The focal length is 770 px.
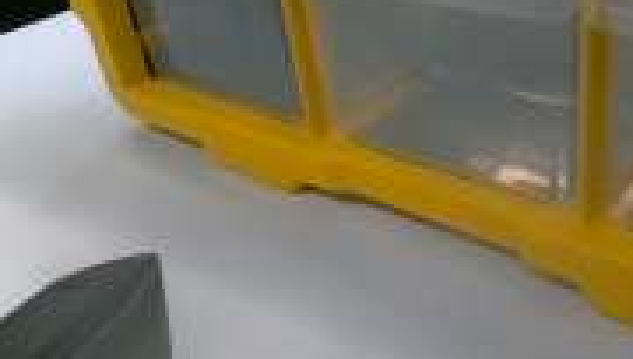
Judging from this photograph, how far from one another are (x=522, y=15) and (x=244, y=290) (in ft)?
0.446

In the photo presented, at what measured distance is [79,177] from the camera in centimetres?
37.0

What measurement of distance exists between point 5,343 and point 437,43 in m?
0.196

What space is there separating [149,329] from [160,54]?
30.0cm

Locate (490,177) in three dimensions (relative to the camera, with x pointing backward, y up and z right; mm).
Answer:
(-256, 1, 59)

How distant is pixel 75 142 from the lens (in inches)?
15.89

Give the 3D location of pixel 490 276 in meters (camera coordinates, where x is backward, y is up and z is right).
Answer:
(-0.254, -0.033, 0.059)

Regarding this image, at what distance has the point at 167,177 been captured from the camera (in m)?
0.356

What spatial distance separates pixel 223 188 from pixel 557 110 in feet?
0.527

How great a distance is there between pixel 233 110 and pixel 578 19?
0.599 feet

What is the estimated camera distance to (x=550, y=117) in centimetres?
22.9

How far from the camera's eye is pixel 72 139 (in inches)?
16.02

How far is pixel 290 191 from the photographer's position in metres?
0.325

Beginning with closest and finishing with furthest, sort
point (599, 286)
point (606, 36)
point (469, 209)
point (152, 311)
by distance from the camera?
point (152, 311)
point (606, 36)
point (599, 286)
point (469, 209)

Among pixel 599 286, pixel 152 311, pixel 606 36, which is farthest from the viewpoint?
pixel 599 286

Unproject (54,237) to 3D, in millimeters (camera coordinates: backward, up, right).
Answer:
(-327, -24, -101)

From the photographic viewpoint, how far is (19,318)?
84mm

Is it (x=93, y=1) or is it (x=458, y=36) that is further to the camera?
(x=93, y=1)

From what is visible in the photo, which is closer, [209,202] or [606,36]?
[606,36]

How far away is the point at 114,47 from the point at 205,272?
0.143 meters

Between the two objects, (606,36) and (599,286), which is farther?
(599,286)

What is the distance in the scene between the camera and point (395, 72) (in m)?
0.272

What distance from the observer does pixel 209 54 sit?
0.348m
